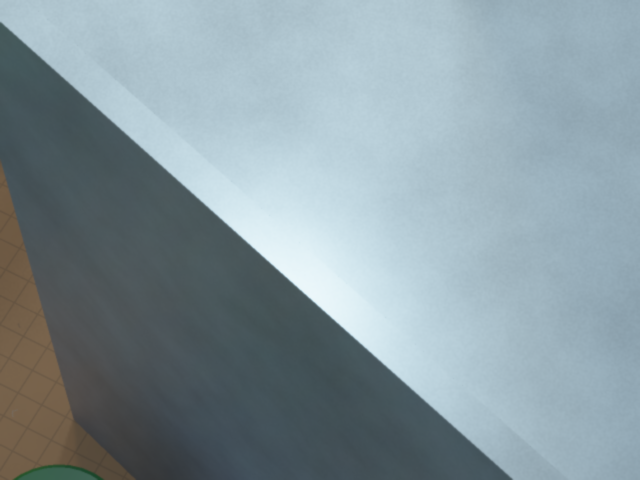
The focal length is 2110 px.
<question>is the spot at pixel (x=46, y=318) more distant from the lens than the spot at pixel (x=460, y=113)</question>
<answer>Yes</answer>
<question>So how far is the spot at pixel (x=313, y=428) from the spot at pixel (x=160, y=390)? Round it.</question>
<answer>0.14 metres</answer>
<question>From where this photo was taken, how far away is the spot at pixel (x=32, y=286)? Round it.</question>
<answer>1.01 metres</answer>
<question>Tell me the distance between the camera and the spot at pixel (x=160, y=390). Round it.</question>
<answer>0.81 metres</answer>
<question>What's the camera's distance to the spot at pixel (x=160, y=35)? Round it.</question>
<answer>0.64 metres</answer>
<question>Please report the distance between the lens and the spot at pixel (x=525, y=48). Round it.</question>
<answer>0.64 metres</answer>
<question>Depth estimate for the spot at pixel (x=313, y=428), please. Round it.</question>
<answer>0.69 metres</answer>
